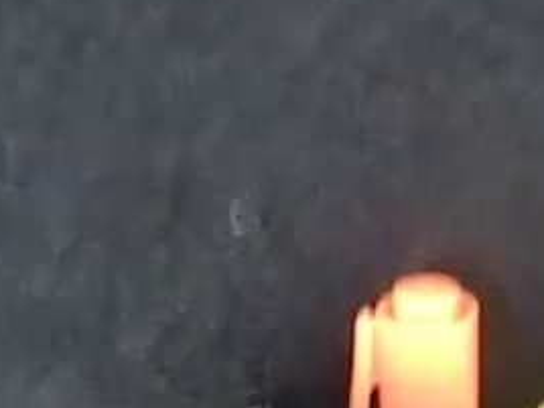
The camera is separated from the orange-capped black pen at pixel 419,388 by 12 centimeters.
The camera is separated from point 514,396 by 13 centimeters.
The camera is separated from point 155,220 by 12 centimeters.
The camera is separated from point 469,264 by 12 centimeters.
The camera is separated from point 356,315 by 13 centimeters.
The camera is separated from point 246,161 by 12 centimeters.
